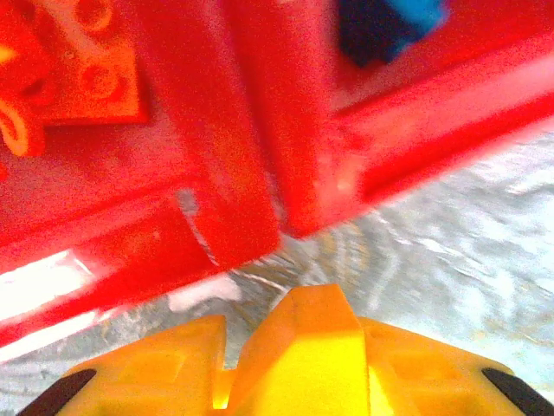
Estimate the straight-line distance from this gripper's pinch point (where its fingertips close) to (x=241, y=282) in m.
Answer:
0.022

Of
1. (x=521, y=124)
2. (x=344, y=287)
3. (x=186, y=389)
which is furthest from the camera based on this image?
(x=344, y=287)

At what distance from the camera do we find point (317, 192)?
62 millimetres

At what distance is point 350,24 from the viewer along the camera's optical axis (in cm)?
9.0

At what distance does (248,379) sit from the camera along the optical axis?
0.068m

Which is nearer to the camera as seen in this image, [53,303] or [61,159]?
[53,303]

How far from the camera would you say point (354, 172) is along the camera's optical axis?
0.207 ft

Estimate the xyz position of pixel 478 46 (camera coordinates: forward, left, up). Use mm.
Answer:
(109, -64, 53)

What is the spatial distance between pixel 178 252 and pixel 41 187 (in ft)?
0.186

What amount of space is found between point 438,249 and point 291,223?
0.070 metres

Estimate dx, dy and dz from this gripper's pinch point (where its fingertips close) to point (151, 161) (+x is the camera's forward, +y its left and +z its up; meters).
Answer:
(0.004, 0.038, 0.048)

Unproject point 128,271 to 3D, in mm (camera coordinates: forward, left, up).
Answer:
(65, 29, -12)

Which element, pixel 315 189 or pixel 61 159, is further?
pixel 61 159

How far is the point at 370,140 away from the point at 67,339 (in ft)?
0.334

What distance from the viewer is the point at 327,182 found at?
0.199 ft

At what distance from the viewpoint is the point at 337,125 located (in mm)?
58

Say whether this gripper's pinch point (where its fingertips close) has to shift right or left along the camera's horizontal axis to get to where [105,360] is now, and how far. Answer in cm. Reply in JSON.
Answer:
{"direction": "left", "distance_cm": 3.7}

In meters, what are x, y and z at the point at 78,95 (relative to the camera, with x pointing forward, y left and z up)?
(0.085, 0.051, 0.029)

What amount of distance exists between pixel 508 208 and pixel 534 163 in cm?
1.9

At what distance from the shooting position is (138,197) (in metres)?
0.058

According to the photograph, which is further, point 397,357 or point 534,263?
point 534,263

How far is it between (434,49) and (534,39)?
0.151 feet

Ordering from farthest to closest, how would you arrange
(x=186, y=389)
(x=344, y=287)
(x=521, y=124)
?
(x=344, y=287), (x=521, y=124), (x=186, y=389)

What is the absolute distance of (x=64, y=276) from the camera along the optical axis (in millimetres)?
62

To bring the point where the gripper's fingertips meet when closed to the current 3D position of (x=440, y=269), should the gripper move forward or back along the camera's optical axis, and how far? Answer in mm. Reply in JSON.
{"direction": "forward", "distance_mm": 22}

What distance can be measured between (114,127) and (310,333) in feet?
0.248

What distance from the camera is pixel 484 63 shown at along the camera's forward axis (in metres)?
0.064
